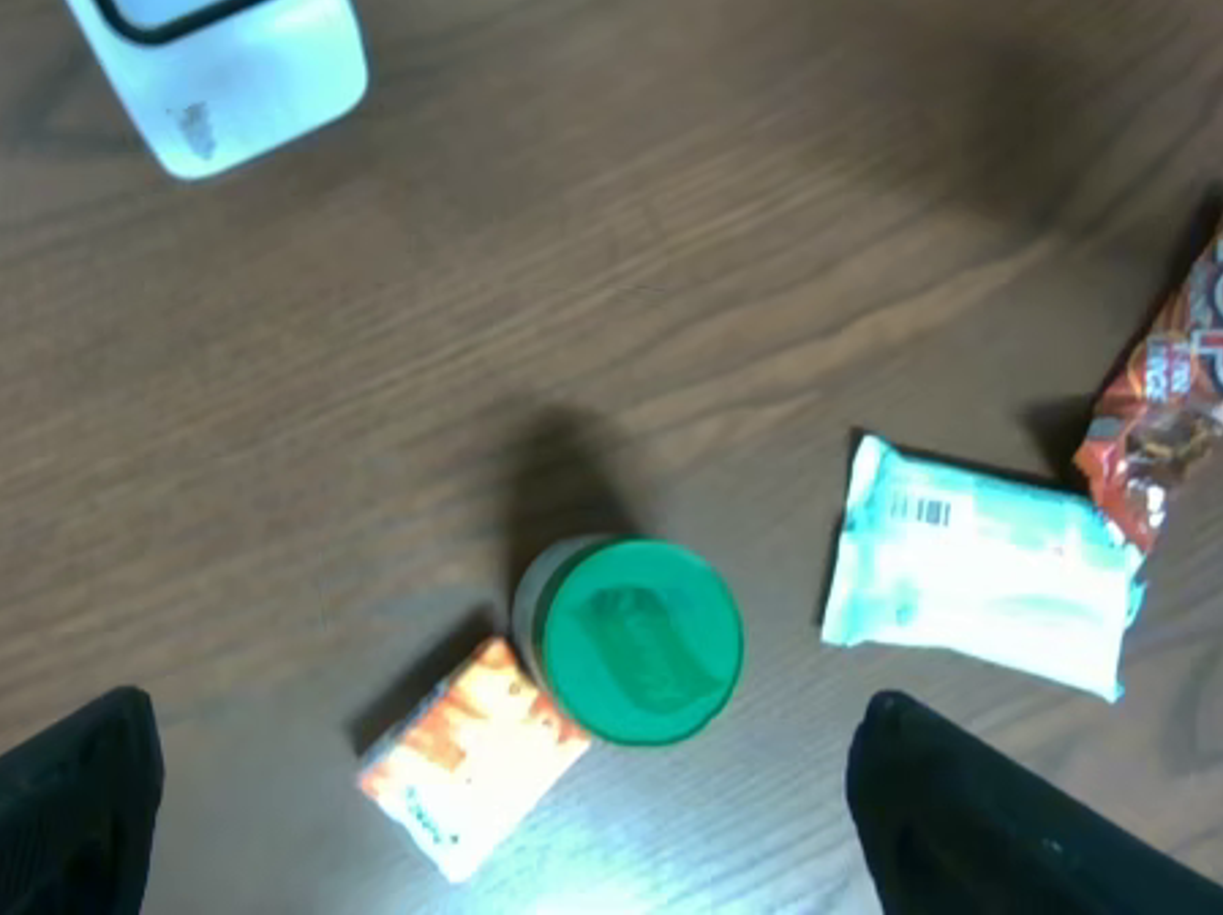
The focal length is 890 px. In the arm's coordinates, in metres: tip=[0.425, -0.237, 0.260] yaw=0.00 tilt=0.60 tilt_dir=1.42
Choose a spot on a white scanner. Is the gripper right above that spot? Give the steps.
White scanner: pixel (200, 31)
Going straight down, the gripper lands at: (423, 601)
Error right in the image: about -0.085 m
Error up in the image: about 0.197 m
Image right, in the arm's axes = (cos(yaw), sin(yaw)) = (cos(0.00), sin(0.00)) = (1.000, 0.000)
Image up, in the arm's axes = (-sin(yaw), cos(yaw)) = (0.000, 1.000)
Move = error right * image right + error up * image up = -0.085 * (1.000, 0.000) + 0.197 * (0.000, 1.000) = (-0.085, 0.197) m
Goal = tip + move = (0.425, -0.237) + (-0.085, 0.197) = (0.340, -0.040) m
Distance to move = sqrt((-0.085)^2 + 0.197^2) = 0.215 m
Lined up (within 0.02 m)? 0.215 >= 0.02, so no
